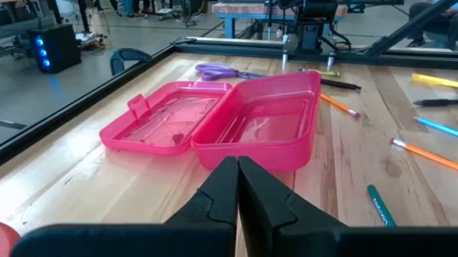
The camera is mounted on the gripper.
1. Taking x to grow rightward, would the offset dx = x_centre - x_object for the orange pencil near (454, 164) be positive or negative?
negative
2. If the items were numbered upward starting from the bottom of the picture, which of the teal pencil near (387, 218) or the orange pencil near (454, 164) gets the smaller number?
the teal pencil
